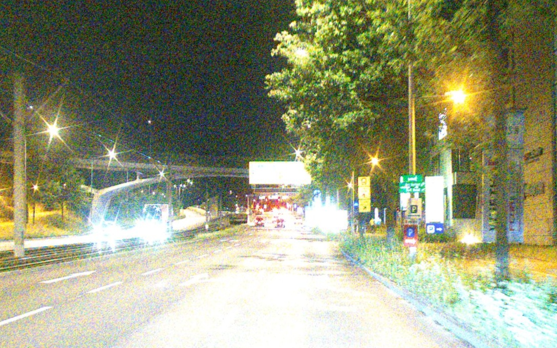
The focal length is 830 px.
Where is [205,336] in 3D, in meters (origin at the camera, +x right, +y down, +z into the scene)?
(-0.98, 2.09, 11.04)

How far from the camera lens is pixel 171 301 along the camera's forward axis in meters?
15.9

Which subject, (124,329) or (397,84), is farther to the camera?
(397,84)

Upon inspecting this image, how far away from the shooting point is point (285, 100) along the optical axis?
2896 centimetres

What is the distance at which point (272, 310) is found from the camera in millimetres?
14412

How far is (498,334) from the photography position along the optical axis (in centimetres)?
1016

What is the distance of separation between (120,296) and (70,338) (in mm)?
6189

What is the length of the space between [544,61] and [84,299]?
35292 mm

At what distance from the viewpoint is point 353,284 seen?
21.1 m

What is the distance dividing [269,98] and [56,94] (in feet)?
30.4

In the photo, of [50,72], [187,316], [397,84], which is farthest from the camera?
[50,72]

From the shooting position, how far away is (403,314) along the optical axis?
13.9m

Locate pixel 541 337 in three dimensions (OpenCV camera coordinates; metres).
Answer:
(2.71, 1.60, 8.32)

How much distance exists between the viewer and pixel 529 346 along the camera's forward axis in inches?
327

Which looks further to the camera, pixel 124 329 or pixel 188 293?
pixel 188 293

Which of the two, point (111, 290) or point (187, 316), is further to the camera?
point (111, 290)

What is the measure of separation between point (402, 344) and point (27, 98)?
27.7 m

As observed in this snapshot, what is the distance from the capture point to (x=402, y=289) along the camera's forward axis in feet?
59.2

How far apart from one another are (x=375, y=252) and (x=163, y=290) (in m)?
14.1

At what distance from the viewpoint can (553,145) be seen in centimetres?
4380

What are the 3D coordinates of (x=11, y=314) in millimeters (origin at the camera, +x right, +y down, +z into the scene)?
(-4326, 2178, 13468)

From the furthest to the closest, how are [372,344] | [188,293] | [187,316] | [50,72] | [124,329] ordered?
[50,72]
[188,293]
[187,316]
[124,329]
[372,344]

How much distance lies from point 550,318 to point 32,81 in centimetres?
2871
